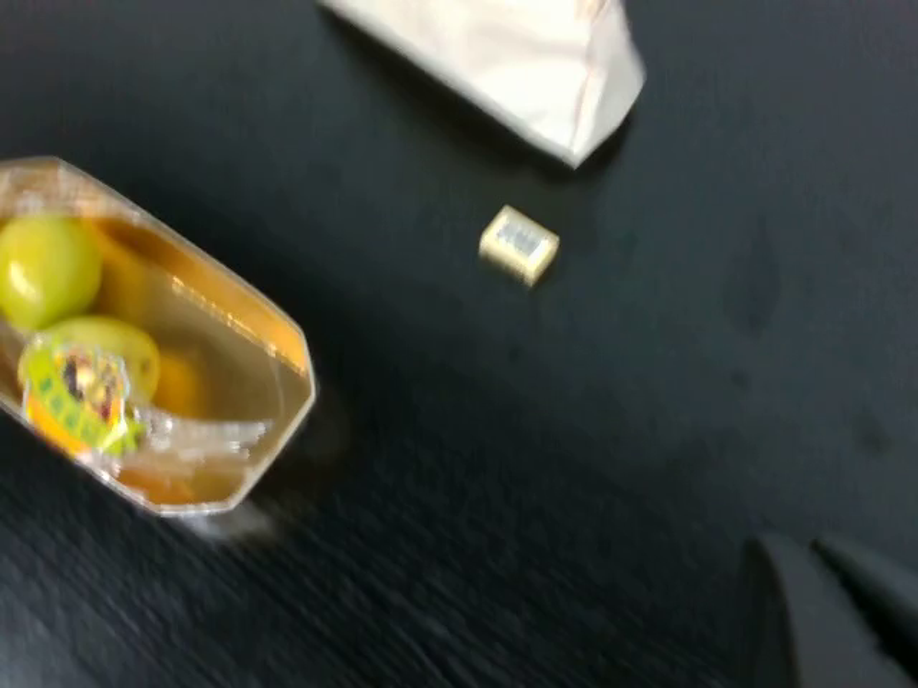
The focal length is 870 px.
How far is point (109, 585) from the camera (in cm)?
38.1
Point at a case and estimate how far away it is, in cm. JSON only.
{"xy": [515, 59], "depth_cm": 45.2}
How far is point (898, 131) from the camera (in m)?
0.475
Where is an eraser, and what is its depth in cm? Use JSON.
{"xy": [518, 244], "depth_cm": 44.2}
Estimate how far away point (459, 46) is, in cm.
45.6
